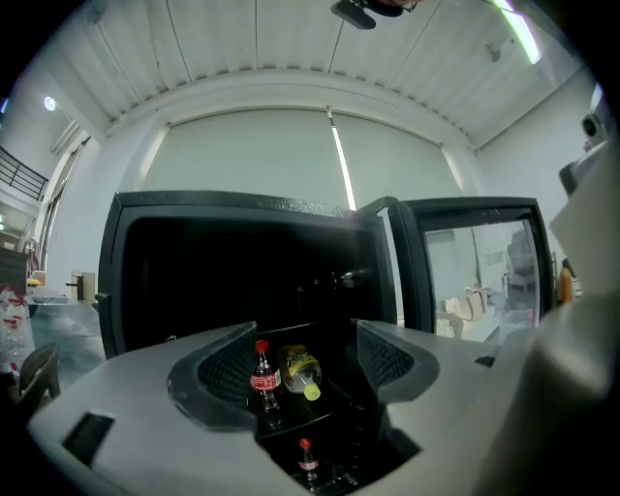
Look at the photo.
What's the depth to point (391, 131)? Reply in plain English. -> Looking through the camera, point (391, 131) is about 1370 millimetres away.
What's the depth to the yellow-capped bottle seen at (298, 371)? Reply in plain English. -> Looking through the camera, the yellow-capped bottle seen at (298, 371) is about 287 millimetres away.
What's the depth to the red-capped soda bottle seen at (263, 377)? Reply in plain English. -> Looking through the camera, the red-capped soda bottle seen at (263, 377) is about 235 millimetres away.
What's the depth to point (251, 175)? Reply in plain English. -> Looking through the camera, point (251, 175) is about 995 millimetres away.
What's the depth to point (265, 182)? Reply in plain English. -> Looking through the camera, point (265, 182) is about 998 millimetres away.
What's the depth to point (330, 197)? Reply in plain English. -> Looking through the camera, point (330, 197) is about 1043 millimetres away.
